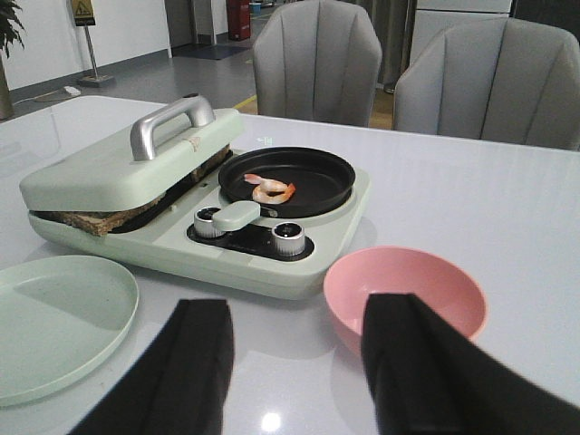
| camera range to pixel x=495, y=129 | 1237mm |
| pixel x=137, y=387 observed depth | 77mm |
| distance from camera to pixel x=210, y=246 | 433mm |
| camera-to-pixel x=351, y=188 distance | 519mm |
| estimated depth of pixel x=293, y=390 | 362mm |
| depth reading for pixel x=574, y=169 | 731mm |
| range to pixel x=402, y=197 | 644mm |
